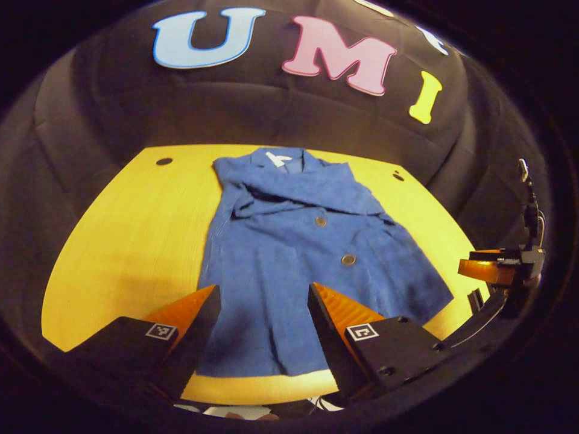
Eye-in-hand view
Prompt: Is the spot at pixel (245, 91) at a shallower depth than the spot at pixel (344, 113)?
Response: yep

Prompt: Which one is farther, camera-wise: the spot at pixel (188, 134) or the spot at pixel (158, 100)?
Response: The farther one is the spot at pixel (188, 134).

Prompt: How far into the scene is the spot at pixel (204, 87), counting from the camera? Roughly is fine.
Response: The depth is 377mm.

